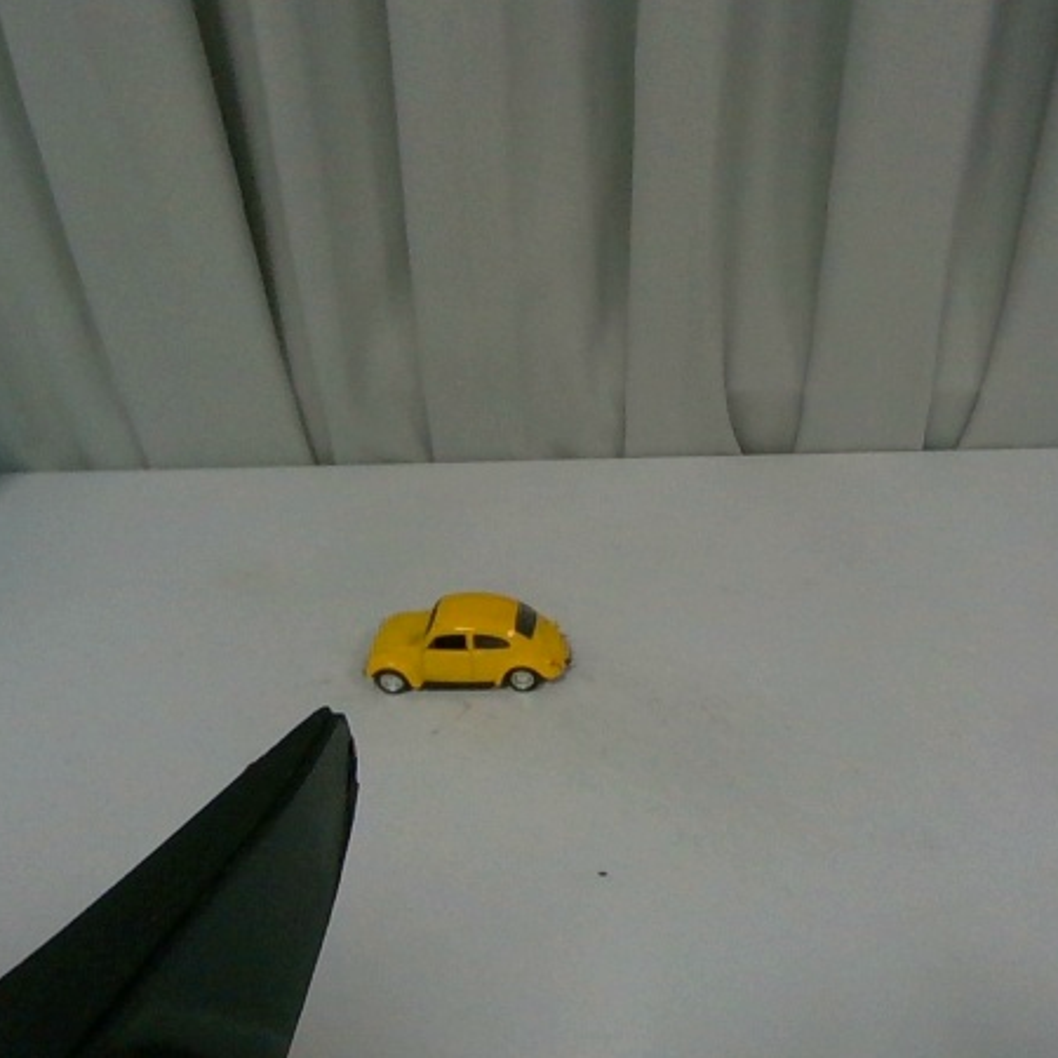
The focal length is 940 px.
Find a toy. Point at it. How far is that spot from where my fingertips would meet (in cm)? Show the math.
Where the fingertips would meet: at (688, 715), depth ≈ 10.0 cm
Toy: at (480, 635), depth ≈ 45.4 cm
Ahead = object depth − fingertip depth = 45.4 − 10.0 = 35.4 cm
Right of the fingertips ≈ -7.3 cm
Down from the fingertips ≈ 4.1 cm
Straight-line distance = √(ahead² + right² + down²) = √(35.4² + (-7.3)² + 4.1²) = 36.4 cm
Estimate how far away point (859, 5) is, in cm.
51.5
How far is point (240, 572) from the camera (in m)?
0.586
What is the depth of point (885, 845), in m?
0.397
